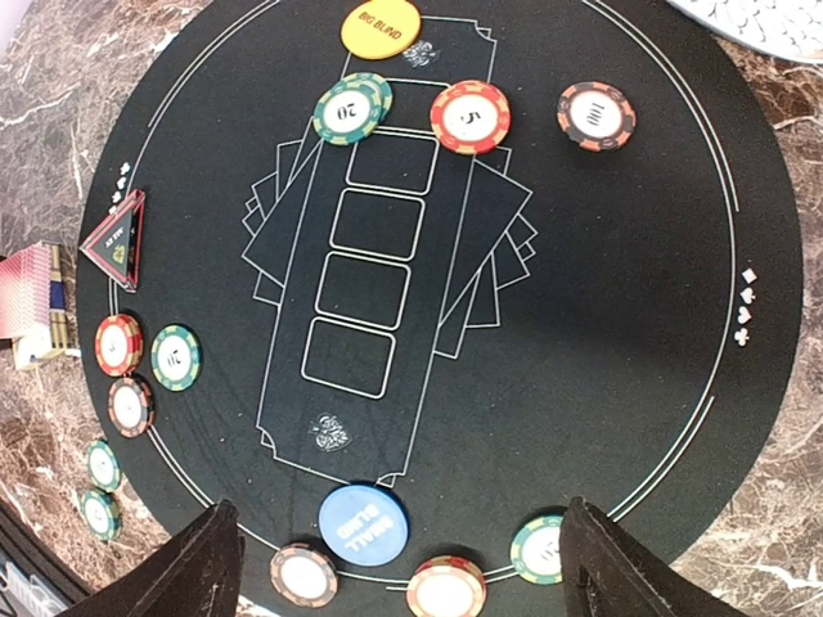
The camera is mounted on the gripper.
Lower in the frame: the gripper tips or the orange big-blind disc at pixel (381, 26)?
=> the gripper tips
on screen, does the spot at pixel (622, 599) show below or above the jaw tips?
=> below
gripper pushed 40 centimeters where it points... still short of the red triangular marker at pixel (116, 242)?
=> no
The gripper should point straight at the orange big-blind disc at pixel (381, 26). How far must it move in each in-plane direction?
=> left 1.3 centimeters, up 14.3 centimeters
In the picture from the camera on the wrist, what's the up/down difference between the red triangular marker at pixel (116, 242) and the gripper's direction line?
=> up 1.7 centimeters
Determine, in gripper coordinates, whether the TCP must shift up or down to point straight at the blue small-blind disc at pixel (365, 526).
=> down
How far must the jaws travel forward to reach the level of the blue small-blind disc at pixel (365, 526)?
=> 8.0 centimeters
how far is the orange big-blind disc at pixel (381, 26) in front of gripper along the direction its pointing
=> 22.1 centimeters
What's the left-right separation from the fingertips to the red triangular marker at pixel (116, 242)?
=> left 19.6 centimeters
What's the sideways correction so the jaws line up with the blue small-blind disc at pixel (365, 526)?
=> left 1.8 centimeters
